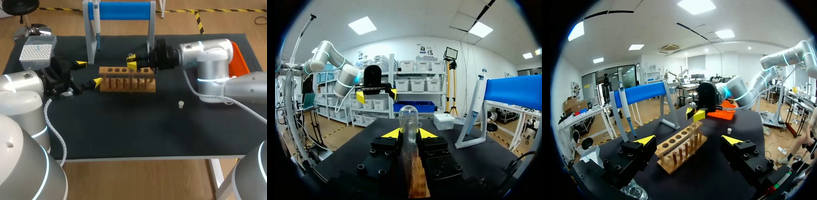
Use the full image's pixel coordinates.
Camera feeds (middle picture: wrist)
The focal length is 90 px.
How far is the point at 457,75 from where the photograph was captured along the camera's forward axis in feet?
7.212

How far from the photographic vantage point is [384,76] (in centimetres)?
220.0

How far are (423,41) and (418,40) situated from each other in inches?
5.94

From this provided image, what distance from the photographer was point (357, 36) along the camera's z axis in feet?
6.058

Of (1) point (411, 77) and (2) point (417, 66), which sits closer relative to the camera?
(2) point (417, 66)

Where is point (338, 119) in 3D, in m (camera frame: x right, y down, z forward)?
(-2.269, 0.708, 2.056)

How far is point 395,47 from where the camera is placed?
228.9 centimetres

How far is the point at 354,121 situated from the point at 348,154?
232.4cm

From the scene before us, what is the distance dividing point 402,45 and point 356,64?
1.618 meters

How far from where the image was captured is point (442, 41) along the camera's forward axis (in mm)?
2162

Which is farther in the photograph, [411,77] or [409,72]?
[411,77]

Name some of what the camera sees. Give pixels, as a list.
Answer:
- tube [409,120]

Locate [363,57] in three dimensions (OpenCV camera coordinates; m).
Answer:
(-1.539, -1.308, 2.373)

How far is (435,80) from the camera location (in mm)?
1643

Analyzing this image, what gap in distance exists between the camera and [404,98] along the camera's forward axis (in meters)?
2.361

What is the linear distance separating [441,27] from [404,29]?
1.002 meters

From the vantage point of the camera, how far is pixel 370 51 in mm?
2351

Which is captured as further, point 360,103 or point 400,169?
point 360,103
